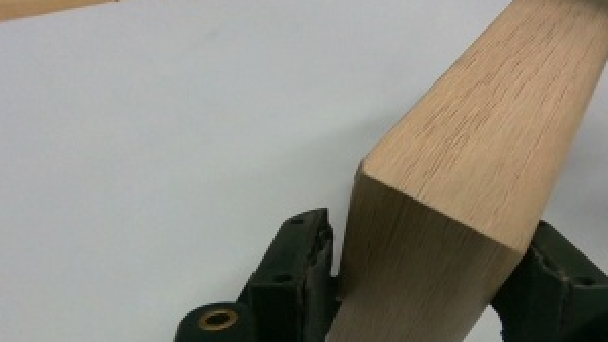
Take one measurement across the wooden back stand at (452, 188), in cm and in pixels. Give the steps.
Real size: about 3.1 cm
Edge pixels: (384, 139), (528, 242)
Apparent size = sqrt((528 - 384)^2 + (242 - 139)^2) = 177 px
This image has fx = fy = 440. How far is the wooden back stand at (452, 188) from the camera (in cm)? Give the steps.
Depth = focal length * real size / apparent size = 440 * 3.1 / 177 = 7.7 cm
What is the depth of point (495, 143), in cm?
8.3
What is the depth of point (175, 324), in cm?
17.5
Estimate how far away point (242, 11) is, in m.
0.327
